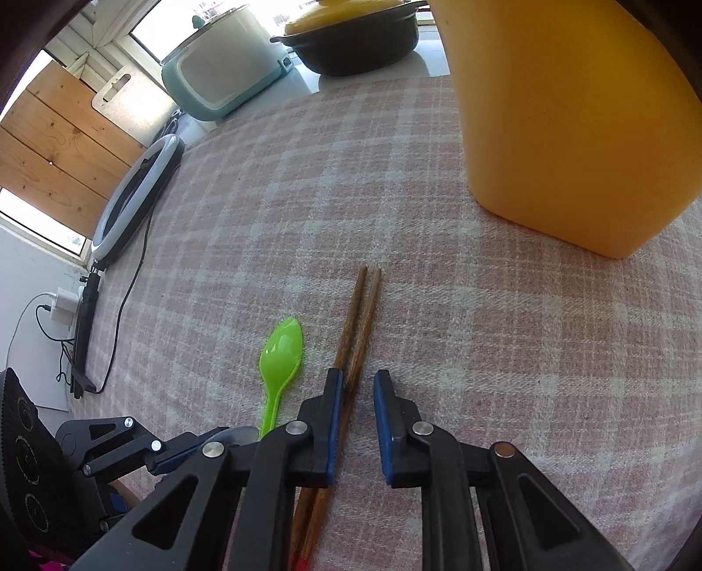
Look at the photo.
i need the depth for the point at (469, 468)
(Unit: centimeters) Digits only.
6.0

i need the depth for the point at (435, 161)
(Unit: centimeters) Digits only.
15.3

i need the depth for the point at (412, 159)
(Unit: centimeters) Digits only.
15.9

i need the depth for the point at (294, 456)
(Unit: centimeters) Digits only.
6.7

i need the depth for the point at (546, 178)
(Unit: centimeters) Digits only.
8.1

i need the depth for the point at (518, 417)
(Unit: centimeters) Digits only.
10.1

